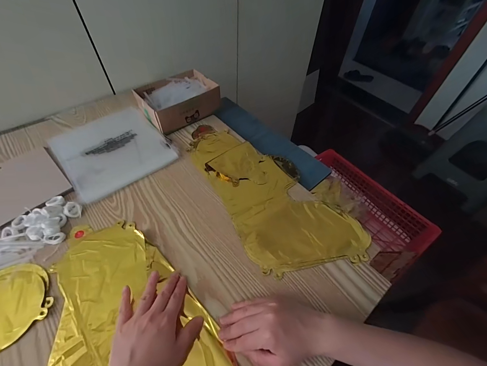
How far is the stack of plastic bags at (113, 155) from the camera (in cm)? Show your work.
Endpoints: (66, 174), (156, 128)
Physical size ~ 23.6 cm
Size in pixels = sqrt((156 - 66)**2 + (174 - 128)**2) = 101 px
Focal length ~ 240 px
Distance = focal length * physical size / size in pixels = 240 * 23.6 / 101 = 56.1 cm
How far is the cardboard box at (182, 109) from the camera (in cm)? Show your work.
Endpoints: (144, 114), (216, 82)
Physical size ~ 20.3 cm
Size in pixels = sqrt((216 - 144)**2 + (114 - 82)**2) = 79 px
Distance = focal length * physical size / size in pixels = 240 * 20.3 / 79 = 61.7 cm
